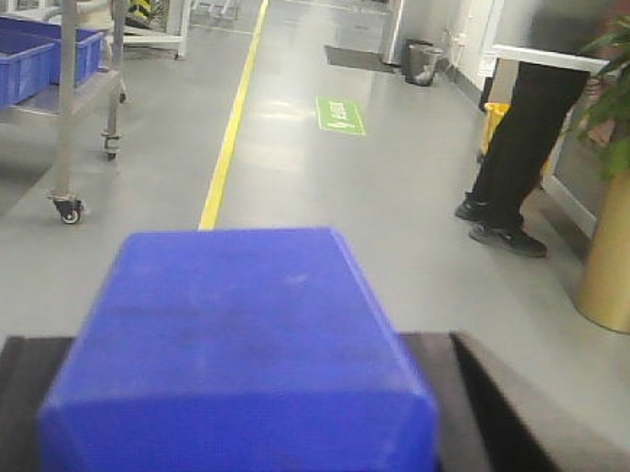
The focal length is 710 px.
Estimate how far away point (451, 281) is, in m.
2.31
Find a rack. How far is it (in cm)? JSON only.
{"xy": [61, 103], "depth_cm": 219.4}
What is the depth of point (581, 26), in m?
2.34
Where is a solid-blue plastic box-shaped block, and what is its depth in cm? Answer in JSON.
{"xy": [239, 407], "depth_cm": 7.3}
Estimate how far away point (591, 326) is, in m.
2.16
